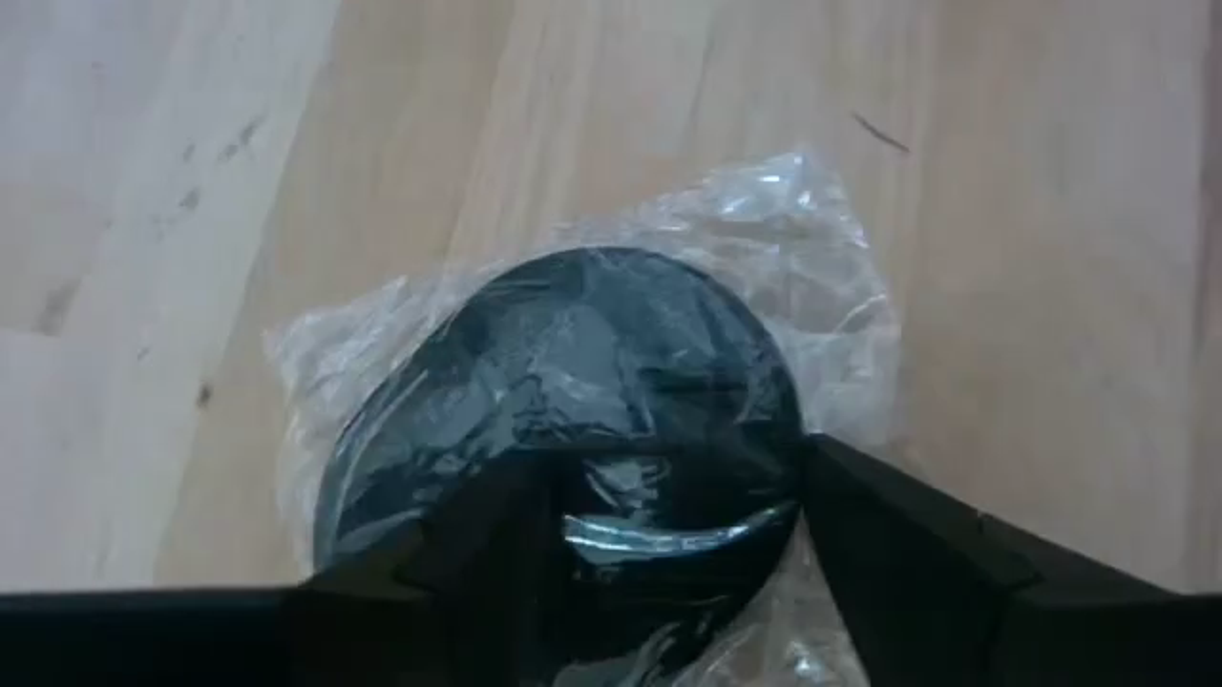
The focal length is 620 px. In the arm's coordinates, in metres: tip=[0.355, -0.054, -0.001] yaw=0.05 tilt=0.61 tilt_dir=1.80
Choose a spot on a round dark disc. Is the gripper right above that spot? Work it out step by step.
Round dark disc: at (575, 409)
Where the gripper would land: (673, 459)
Error right in the image ≈ -0.016 m
Error up in the image ≈ 0.008 m
Image right, in the arm's axes = (cos(yaw), sin(yaw)) = (cos(0.05), sin(0.05)) = (0.999, 0.050)
Image up, in the arm's axes = (-sin(yaw), cos(yaw)) = (-0.050, 0.999)
Move = error right * image right + error up * image up = -0.016 * (0.999, 0.050) + 0.008 * (-0.050, 0.999) = (-0.016, 0.007) m
New position = tip + move = (0.355, -0.054) + (-0.016, 0.007) = (0.339, -0.047) m
Length of the move = sqrt((-0.016)^2 + 0.007^2) = 0.017 m
Lined up (within 0.02 m)? 0.017 < 0.02, so yes
